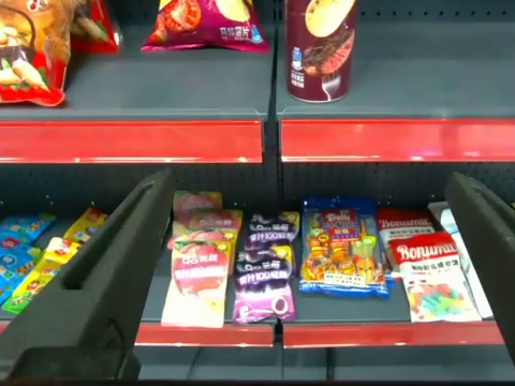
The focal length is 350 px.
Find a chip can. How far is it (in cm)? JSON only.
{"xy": [321, 19], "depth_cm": 30.2}
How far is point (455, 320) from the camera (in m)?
0.619
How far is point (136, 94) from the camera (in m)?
0.368
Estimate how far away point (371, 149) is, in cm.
33.3
